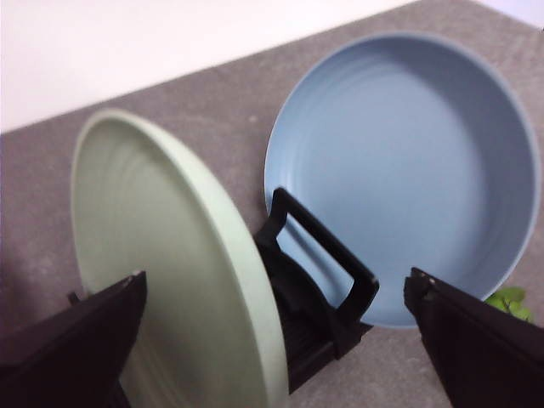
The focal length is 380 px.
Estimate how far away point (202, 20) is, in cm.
50.9
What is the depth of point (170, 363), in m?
0.068
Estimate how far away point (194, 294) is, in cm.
17.6
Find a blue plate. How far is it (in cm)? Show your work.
Position in the image: (408, 170)
Edge pixels: (315, 65), (503, 282)
Apparent span = sqrt((503 - 315)**2 + (282 - 65)**2) = 287 px
True span ~ 19.3 cm
Distance = focal length * true span / apparent span = 380 * 19.3 / 287 = 25.6 cm
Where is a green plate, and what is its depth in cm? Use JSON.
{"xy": [166, 259], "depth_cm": 19.1}
